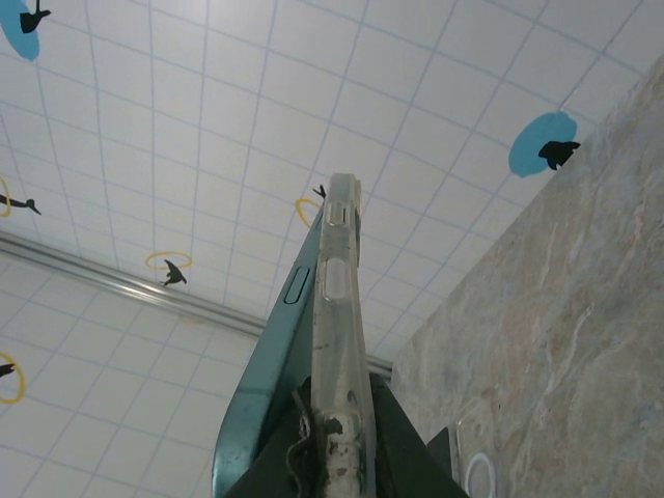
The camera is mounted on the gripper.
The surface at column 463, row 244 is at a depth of 61 cm.
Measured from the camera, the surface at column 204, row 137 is 57 cm away.
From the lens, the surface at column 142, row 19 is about 47 cm away.
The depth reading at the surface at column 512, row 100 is 45 cm.
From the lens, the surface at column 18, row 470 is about 60 cm away.
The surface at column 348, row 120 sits 51 cm from the camera.
